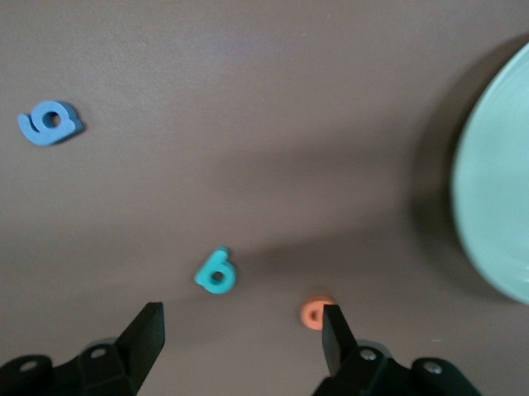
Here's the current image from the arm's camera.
Question: Is the green plate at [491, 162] beyond where the jaws end up after a 0.025 meters advance along their pointing direction?
Answer: Yes.

Question: In the photo, does the green plate appear to the left of the hand?
Answer: No.

